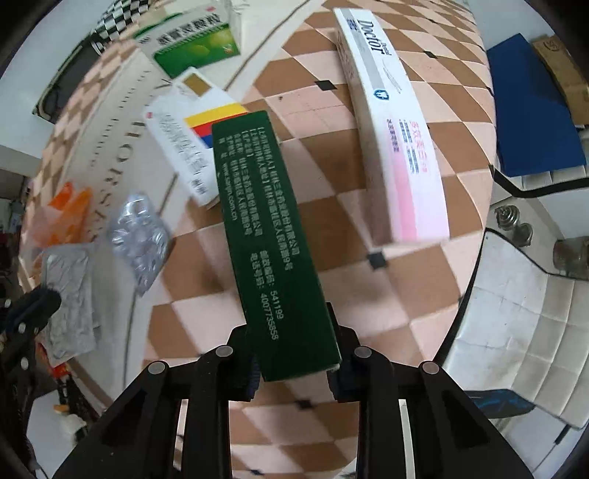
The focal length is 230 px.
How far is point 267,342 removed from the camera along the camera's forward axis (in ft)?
0.239

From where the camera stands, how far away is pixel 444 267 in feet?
0.405

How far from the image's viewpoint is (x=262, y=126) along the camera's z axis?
8.7cm

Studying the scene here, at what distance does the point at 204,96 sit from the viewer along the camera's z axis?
143mm

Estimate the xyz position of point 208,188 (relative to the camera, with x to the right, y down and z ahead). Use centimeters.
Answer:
(-5.6, -4.1, 13.9)

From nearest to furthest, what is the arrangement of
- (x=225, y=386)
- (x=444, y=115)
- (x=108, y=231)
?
(x=225, y=386)
(x=444, y=115)
(x=108, y=231)

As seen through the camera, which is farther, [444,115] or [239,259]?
[444,115]

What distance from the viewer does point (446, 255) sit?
123mm

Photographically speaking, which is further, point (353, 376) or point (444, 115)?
point (444, 115)

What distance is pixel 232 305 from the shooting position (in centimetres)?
13.7

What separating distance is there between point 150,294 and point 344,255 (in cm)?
14.3

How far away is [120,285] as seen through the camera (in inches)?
5.82

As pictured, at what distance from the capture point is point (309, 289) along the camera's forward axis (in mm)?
77

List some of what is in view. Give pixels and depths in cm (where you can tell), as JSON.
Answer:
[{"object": "checkered brown-and-pink tabletop", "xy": [368, 294], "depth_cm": 12.9}, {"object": "thin silver foil blister sheet", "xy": [68, 301]}]

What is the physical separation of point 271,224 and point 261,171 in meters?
0.022

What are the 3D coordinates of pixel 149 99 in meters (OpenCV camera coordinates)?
(-0.139, -0.146, 0.149)

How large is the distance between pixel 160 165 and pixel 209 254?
0.083 metres

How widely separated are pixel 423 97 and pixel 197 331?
9.59 inches
